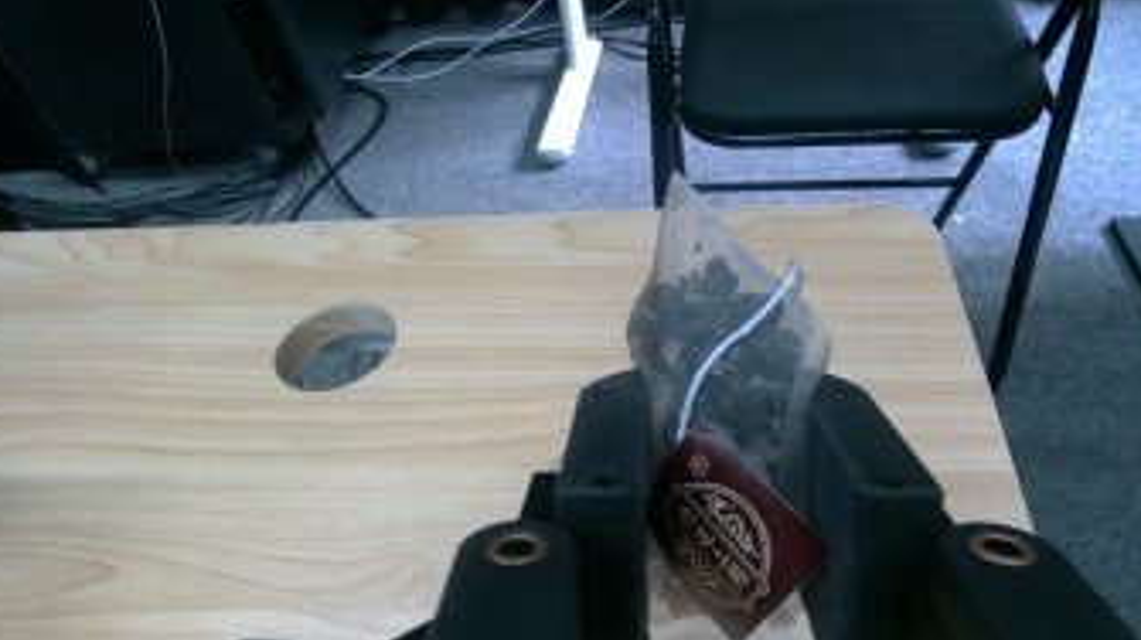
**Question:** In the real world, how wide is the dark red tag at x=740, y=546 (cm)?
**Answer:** Approx. 2.1 cm

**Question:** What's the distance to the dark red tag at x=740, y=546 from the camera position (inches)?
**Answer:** Approx. 3.5 in

